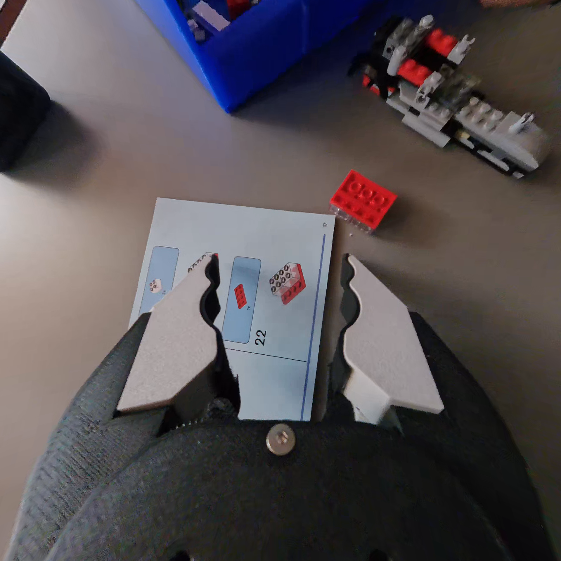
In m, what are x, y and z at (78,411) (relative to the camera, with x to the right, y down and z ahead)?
(-0.051, 0.033, 0.059)

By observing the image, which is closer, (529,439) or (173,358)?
(173,358)

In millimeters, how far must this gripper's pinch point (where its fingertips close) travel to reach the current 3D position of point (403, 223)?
82

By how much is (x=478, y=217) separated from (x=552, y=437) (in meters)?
0.130

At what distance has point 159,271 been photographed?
0.528 feet

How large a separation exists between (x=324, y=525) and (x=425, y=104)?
19.4cm

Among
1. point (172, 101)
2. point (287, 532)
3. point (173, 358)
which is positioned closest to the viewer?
point (287, 532)

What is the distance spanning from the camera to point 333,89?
16.9 cm

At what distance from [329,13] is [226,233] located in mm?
140

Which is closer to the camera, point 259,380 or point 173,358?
point 173,358

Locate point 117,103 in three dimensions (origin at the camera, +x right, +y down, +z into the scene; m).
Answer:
(-0.126, -0.136, 0.182)

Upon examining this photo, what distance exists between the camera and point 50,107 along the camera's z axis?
18.6 centimetres

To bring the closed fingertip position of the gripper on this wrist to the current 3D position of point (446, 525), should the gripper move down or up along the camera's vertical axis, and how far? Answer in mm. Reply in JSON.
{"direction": "down", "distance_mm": 57}

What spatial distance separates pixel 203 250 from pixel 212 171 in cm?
5.8

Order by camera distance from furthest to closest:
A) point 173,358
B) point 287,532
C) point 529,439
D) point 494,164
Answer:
point 494,164 → point 529,439 → point 173,358 → point 287,532

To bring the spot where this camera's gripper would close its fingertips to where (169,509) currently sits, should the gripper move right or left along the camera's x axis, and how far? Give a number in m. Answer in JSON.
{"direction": "left", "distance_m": 0.020}

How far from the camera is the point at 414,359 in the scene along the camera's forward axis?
0.072 m

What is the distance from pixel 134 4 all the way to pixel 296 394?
0.326m

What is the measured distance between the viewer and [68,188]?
17.6cm

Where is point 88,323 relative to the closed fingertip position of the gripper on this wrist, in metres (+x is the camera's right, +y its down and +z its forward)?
(-0.131, 0.045, 0.008)

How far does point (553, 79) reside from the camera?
156 mm

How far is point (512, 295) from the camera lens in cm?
14.1

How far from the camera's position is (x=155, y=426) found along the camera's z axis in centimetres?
5.6

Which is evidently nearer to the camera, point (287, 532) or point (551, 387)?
point (287, 532)

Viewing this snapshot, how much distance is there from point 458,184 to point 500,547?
0.574 ft

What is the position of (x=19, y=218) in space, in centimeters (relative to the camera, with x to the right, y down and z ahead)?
(-19.5, -4.6, 17.5)

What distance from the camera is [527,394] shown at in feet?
0.439
